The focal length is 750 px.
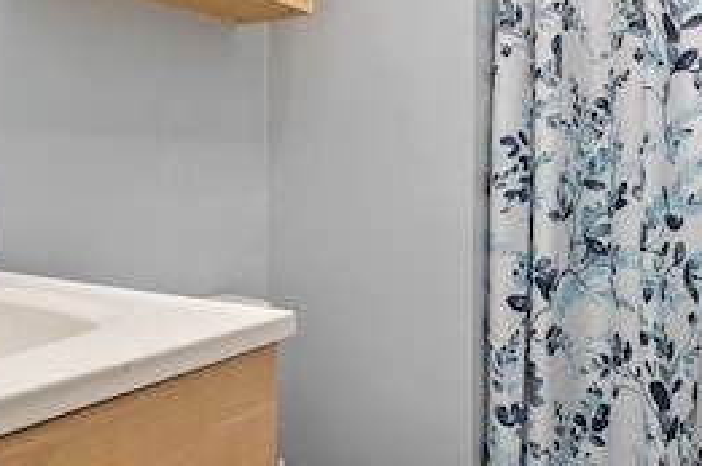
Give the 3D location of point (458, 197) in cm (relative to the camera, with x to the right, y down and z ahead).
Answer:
(20, -7, 153)

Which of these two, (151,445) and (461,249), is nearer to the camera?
(151,445)

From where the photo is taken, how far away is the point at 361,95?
161cm

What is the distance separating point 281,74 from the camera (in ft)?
5.53

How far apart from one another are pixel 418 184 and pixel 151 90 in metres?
0.57

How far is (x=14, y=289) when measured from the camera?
895 mm

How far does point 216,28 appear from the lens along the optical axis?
1.51 metres

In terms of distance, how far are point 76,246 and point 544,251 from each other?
35.3 inches

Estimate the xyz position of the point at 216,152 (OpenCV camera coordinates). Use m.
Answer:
(-0.29, -0.17, 1.54)

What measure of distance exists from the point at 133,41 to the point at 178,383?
85cm

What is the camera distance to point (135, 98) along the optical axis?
1.31 m

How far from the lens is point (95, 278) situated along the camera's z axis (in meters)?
1.24

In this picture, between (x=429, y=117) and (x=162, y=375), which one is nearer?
(x=162, y=375)

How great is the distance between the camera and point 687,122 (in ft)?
4.73

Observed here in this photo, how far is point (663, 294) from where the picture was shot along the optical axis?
1488 millimetres

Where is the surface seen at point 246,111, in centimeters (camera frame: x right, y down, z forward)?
(-24, -27, 163)

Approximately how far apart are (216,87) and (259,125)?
0.18 metres

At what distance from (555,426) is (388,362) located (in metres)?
0.34

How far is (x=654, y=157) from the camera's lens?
1.48m

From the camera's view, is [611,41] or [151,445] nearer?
[151,445]

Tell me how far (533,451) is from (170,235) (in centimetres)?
81
